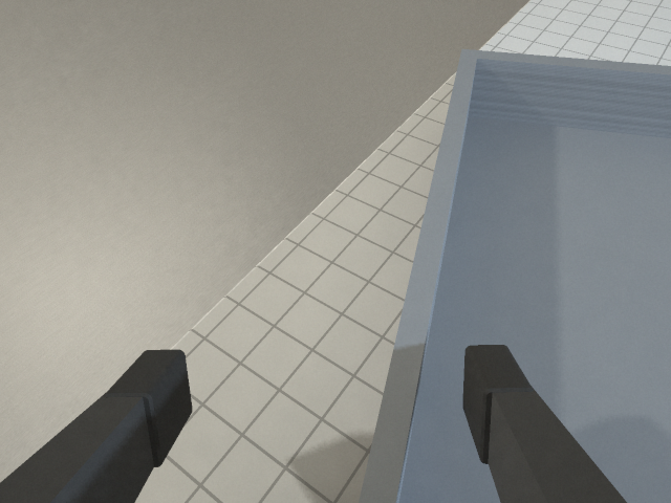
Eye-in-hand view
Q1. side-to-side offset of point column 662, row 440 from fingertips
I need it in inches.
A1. Right by 3.2in

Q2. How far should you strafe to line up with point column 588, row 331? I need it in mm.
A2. Right by 73mm

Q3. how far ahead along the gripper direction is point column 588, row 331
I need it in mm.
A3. Approximately 32mm

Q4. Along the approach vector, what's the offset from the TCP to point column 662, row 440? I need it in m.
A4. Approximately 0.006m

